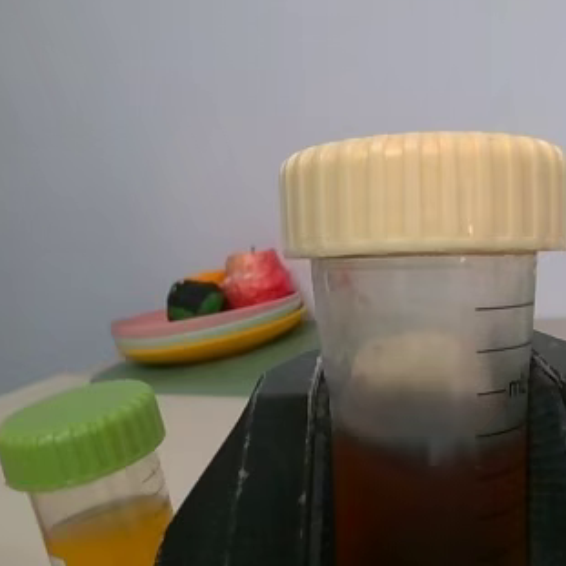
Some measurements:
**Question:** Is the width of the green cap located at [77, 437] above 0.57 inches?
Options: Yes | No
**Answer:** Yes

**Question:** Give me the depth of the green cap located at [77, 437].
Options: 5 inches | 9 inches | 30 inches | 17 inches
**Answer:** 5 inches

